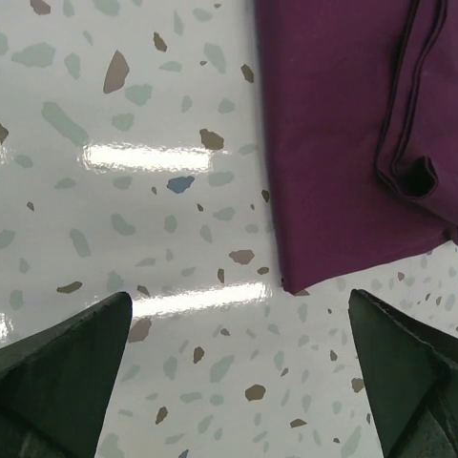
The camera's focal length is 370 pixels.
How far to the side of the end effector does the cloth at (379, 85) lie?
Right 4.2 inches

How far into the scene is the cloth at (379, 85), counting from the camera?
Approx. 11.8 inches

